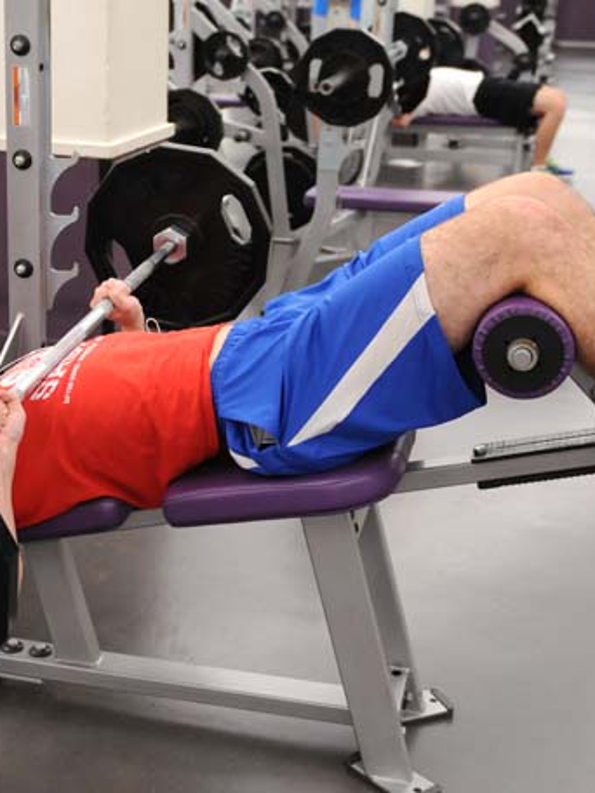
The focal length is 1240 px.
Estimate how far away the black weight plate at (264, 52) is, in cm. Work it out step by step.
Edges: (249, 52), (282, 52)
Actual size ≈ 13.8 cm
Apparent size = 282 − 249 = 33 px
Depth = focal length × actual size ÷ apparent size = 1240 × 13.8 ÷ 33 = 518.5 cm
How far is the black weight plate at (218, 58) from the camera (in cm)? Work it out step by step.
Edges: (194, 55), (249, 55)
Actual size ≈ 18.2 cm
Apparent size = 249 − 194 = 55 px
Depth = focal length × actual size ÷ apparent size = 1240 × 18.2 ÷ 55 = 410.3 cm
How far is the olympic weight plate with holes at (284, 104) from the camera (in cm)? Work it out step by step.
Edges: (241, 94), (308, 133)
Actual size ≈ 30.8 cm
Apparent size = √((308 − 241)² + (133 − 94)²) = 78 px
Depth = focal length × actual size ÷ apparent size = 1240 × 30.8 ÷ 78 = 489.6 cm
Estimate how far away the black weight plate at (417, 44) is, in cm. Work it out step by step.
Edges: (403, 11), (411, 77)
Actual size ≈ 28.0 cm
Apparent size = √((411 − 403)² + (77 − 11)²) = 66 px
Depth = focal length × actual size ÷ apparent size = 1240 × 28.0 ÷ 66 = 526.1 cm
